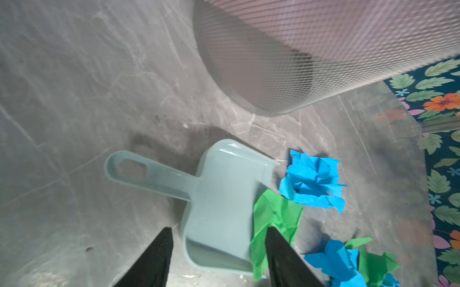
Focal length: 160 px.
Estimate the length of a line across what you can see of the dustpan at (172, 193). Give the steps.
Real size: about 15.9 cm
Endpoints: (108, 178), (252, 213)
Size in pixels = sqrt((252 - 108)^2 + (213 - 178)^2) = 148 px
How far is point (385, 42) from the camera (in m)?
0.10
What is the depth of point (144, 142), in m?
0.16
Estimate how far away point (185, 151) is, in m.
0.18
